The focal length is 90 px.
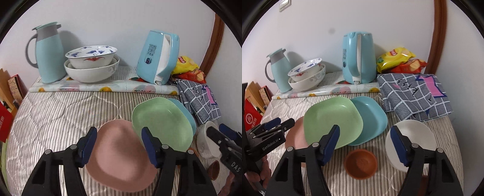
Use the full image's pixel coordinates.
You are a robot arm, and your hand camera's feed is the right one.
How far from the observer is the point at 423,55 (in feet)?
1.379

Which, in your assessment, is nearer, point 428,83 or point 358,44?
point 358,44

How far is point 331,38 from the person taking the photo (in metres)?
0.347

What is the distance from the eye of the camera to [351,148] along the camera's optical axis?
0.704 ft

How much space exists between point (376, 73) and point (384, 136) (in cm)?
26.1

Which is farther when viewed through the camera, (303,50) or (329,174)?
(303,50)

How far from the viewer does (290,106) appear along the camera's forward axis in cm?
31.6

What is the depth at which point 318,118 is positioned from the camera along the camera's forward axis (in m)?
0.235

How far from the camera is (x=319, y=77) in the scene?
0.342 meters

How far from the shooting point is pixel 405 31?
327 mm

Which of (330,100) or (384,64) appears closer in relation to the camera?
(330,100)

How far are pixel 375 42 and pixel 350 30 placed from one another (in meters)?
0.136

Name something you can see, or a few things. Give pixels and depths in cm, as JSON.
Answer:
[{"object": "bowl", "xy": [413, 135], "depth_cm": 20.0}, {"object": "saucer", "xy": [361, 164], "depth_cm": 18.4}]

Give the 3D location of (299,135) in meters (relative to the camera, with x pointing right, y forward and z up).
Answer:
(-0.205, 0.226, -0.104)

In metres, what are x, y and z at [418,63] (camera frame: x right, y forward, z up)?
(0.206, 0.292, 0.153)

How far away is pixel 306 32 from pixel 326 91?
34.0 centimetres

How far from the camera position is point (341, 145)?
0.166 meters

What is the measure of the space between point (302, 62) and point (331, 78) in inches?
8.52
